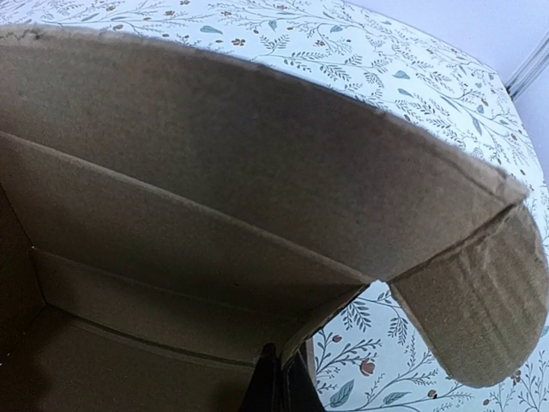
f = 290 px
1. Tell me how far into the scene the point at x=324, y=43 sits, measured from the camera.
34 cm
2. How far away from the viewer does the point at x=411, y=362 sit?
18 cm
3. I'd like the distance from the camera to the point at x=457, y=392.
18 cm
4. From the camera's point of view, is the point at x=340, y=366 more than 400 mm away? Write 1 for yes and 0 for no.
0
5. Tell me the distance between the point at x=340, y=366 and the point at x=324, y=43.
37 cm
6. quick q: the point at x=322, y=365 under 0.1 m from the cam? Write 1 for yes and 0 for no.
0
